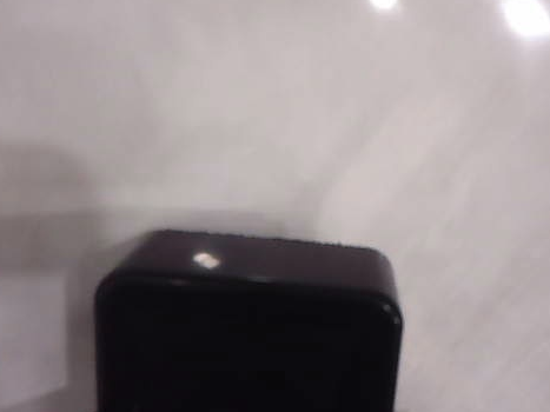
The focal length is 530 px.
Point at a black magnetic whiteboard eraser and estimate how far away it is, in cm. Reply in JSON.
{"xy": [246, 359], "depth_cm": 9.6}
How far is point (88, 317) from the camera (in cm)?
11.9
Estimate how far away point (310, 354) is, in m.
0.097
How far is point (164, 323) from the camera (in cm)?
9.4
